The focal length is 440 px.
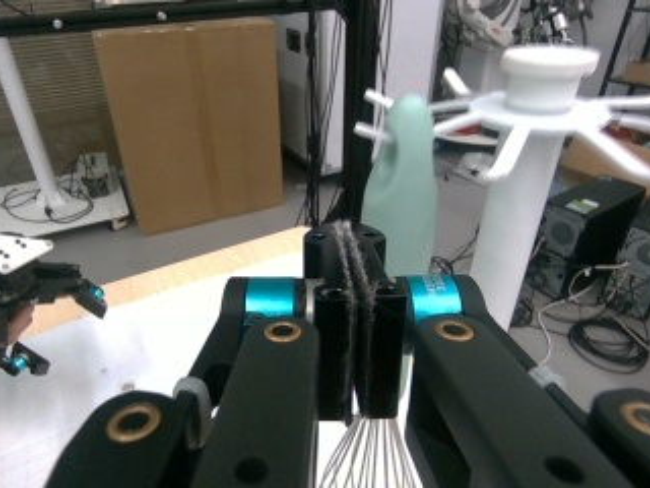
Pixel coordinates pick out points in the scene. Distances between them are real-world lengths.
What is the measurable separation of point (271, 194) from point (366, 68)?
3.302 ft

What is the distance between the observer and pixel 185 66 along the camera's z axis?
5.789ft

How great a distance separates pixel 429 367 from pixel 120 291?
0.758m

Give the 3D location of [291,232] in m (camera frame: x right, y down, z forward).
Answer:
(-0.069, -0.023, 0.895)

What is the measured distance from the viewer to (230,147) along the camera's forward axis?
2.030 meters

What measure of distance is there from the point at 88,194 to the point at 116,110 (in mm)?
662

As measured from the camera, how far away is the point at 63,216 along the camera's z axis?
80.68 inches

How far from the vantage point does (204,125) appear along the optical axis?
1921 millimetres

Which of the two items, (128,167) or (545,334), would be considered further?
(128,167)

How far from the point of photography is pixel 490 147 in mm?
2824

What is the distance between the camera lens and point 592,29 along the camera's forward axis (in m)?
2.694

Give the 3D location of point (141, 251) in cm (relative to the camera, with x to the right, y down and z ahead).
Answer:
(-82.9, 3.2, 193.5)

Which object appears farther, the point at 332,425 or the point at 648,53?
the point at 648,53

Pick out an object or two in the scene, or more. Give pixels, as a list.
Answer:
- mint handle [403,204]

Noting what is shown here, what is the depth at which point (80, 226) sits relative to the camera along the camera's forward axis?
2.100 m

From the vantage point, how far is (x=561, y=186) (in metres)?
2.451

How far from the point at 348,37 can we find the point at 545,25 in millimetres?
1724

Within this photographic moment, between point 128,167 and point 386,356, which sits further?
point 128,167
